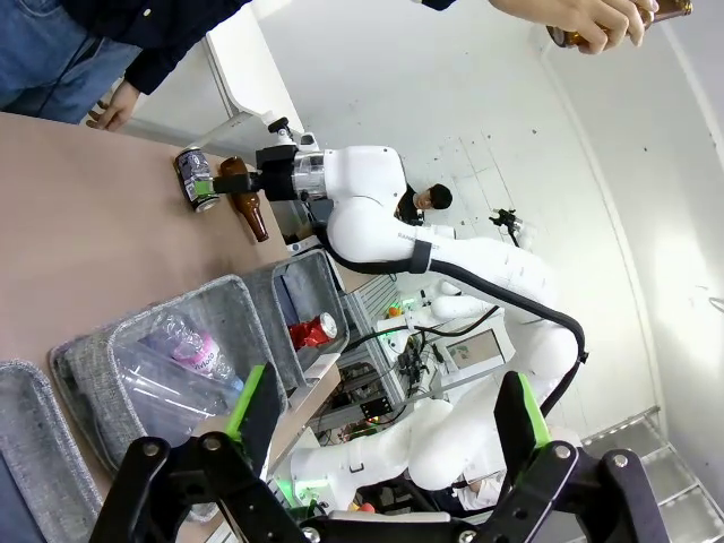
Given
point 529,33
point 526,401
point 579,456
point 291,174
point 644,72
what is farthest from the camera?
point 529,33

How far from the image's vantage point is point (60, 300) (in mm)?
380

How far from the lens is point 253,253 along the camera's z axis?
2.794 feet

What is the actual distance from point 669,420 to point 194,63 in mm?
3547

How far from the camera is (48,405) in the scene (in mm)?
242

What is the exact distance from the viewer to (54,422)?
0.243 meters

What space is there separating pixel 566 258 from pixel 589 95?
107.4cm

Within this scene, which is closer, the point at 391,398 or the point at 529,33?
the point at 391,398

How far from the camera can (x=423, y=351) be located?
222.4cm

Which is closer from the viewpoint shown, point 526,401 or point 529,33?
point 526,401

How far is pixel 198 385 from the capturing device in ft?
1.792

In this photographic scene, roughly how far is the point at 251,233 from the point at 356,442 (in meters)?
0.529

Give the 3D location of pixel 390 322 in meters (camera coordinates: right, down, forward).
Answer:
(0.149, 0.233, 2.094)

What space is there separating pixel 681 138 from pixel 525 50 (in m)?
1.439

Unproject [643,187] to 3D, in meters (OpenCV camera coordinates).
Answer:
(1.608, -0.516, 1.920)

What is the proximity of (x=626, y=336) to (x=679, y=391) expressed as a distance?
0.548 m

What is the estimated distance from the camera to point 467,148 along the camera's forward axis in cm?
260.4

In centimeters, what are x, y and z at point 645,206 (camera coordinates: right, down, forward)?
(164.2, -41.1, 195.5)

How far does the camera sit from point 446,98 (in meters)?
2.609

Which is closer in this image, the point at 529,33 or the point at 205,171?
the point at 205,171

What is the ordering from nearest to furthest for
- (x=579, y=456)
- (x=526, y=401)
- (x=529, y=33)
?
(x=579, y=456)
(x=526, y=401)
(x=529, y=33)

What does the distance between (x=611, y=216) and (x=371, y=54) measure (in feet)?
6.086

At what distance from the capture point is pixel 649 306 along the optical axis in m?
2.181
